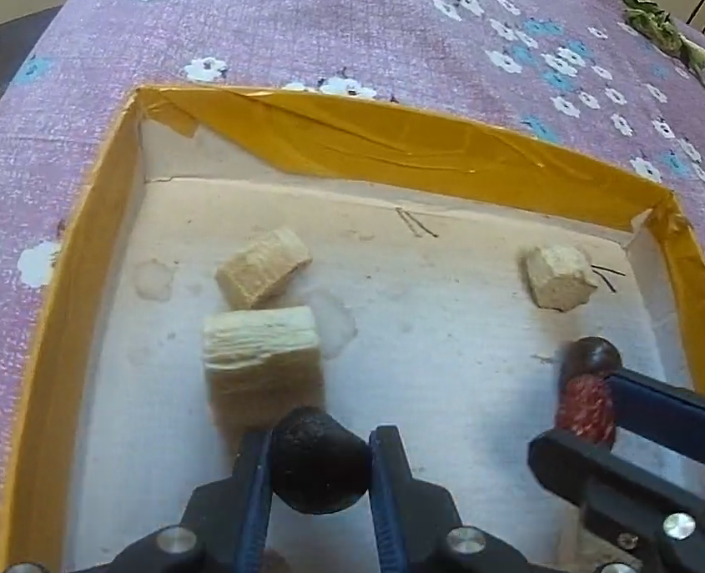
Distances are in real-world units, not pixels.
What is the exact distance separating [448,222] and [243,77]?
116mm

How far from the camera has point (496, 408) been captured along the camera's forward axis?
166 millimetres

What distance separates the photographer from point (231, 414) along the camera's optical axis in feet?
0.417

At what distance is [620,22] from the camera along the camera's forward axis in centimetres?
41.8

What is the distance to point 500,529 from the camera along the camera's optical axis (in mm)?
145

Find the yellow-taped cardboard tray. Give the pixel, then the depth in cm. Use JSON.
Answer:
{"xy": [410, 144], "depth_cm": 18.2}

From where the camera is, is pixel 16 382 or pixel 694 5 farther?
pixel 694 5

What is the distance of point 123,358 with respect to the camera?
0.470 feet

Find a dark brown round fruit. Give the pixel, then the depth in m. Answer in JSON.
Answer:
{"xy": [593, 357], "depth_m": 0.163}

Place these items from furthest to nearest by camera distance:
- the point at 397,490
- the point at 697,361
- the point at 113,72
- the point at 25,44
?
the point at 25,44 → the point at 113,72 → the point at 697,361 → the point at 397,490

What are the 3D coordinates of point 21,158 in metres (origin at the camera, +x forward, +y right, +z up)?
(0.165, -0.128, 0.052)

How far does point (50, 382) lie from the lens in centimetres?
10.5

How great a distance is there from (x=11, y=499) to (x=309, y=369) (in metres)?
0.078

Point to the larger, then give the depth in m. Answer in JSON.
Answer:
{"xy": [264, 371], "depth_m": 0.124}

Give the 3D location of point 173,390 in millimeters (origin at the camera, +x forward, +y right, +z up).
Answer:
(142, -53, -31)

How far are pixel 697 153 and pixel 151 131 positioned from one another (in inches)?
14.50

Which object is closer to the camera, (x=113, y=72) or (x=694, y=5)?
(x=113, y=72)

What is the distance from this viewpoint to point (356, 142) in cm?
17.9

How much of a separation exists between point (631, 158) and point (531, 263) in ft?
0.495

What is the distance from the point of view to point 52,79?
0.191 metres
